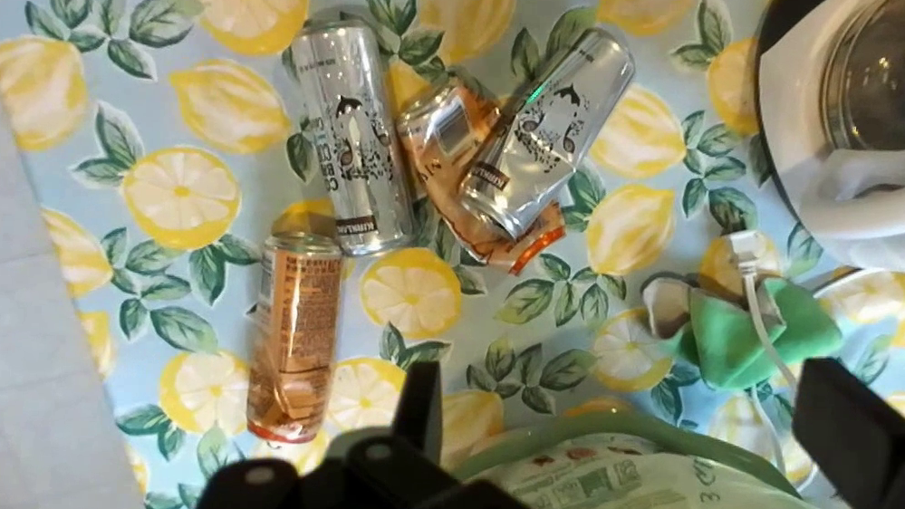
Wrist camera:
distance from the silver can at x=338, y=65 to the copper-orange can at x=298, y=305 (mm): 166
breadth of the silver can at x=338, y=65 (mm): 55
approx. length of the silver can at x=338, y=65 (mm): 153
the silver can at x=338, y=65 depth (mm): 437
